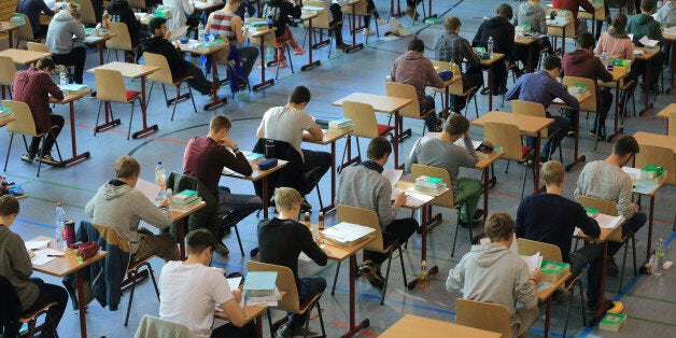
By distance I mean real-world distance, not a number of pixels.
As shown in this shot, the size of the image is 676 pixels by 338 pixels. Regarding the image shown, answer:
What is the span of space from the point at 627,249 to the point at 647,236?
1.12 meters

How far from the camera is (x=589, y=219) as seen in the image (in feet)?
27.2

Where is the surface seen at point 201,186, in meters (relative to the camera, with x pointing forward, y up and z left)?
(9.20, -0.15, 1.17)

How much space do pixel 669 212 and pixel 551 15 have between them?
5.73 meters

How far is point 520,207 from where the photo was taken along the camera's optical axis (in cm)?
844

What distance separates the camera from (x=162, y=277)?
23.2ft

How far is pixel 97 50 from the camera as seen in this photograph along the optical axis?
1738cm

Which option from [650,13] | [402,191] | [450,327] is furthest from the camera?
[650,13]

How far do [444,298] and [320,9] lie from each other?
8.02 m

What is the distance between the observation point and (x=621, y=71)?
42.5 feet

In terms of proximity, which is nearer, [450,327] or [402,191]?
[450,327]

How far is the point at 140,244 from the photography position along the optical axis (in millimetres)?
8727

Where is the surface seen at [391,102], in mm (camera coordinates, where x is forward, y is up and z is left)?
(11836, 735, -592)

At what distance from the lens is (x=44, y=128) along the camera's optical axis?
11.9 m

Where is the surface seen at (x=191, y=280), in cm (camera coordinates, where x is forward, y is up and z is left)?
(693, -72, 96)

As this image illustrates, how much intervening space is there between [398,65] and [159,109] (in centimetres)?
366

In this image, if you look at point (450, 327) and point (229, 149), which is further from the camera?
point (229, 149)

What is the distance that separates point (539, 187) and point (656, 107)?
362 cm

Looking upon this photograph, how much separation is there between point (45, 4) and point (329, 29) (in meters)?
4.53

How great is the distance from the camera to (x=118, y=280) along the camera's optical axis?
838 cm

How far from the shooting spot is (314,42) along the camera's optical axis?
17656 mm

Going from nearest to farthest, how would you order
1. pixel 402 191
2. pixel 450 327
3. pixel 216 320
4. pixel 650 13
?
pixel 450 327 → pixel 216 320 → pixel 402 191 → pixel 650 13

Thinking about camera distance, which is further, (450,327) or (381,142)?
(381,142)
